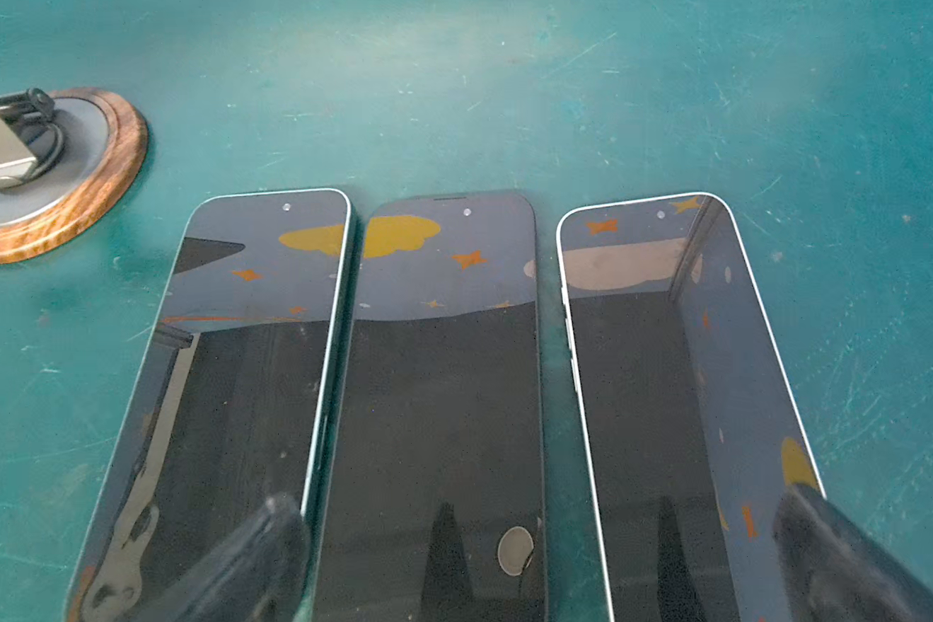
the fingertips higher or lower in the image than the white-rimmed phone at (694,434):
lower
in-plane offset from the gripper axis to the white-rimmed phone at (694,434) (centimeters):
5.6 to the right and 3.8 down
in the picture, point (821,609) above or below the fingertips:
below
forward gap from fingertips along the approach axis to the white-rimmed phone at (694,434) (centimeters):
5.3
